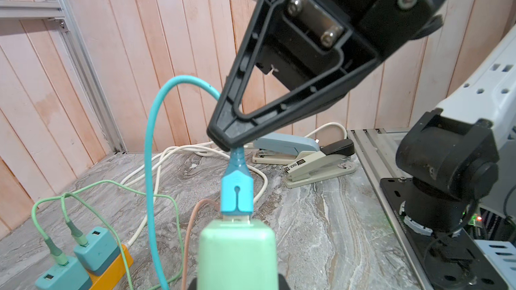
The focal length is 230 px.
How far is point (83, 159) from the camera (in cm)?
64.7
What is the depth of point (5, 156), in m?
0.476
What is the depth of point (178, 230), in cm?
38.6
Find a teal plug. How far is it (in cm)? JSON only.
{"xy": [96, 255], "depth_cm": 28.7}
